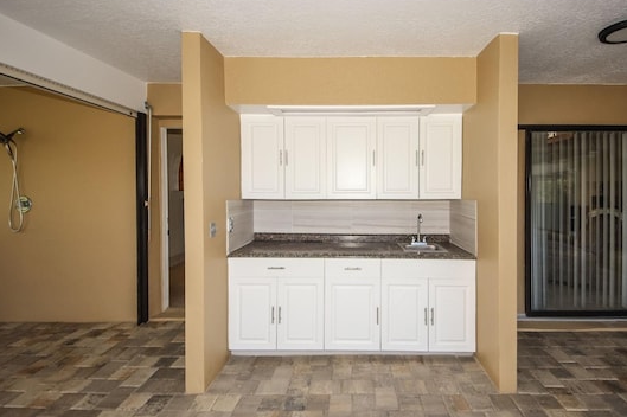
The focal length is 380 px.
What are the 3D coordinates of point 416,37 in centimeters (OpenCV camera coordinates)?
(75, -123, 271)

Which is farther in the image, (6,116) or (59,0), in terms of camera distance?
(6,116)

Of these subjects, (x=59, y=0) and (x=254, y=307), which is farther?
(x=254, y=307)

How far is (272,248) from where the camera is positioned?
11.6 ft

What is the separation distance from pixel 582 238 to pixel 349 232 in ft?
8.51

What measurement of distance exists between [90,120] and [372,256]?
11.1ft

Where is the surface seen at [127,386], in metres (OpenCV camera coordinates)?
(-1.36, 1.32, 2.82)

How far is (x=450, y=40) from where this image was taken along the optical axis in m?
2.76

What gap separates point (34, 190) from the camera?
428cm

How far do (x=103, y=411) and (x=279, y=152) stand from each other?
2.36m

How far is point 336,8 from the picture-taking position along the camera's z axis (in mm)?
2339

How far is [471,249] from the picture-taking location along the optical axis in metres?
3.20

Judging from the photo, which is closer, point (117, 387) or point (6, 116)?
point (117, 387)

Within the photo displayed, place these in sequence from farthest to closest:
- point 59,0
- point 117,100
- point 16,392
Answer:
point 117,100 → point 16,392 → point 59,0

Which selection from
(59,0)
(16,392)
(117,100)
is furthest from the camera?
(117,100)

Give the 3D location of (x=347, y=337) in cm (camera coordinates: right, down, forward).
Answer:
(30, 110, 321)

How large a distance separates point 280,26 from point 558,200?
3.46 meters

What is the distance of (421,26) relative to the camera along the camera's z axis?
2.54m

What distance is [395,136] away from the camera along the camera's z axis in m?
3.45

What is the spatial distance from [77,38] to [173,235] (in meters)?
4.64

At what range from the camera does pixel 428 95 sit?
122 inches

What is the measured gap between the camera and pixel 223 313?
10.3 feet

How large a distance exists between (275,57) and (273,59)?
0.09ft
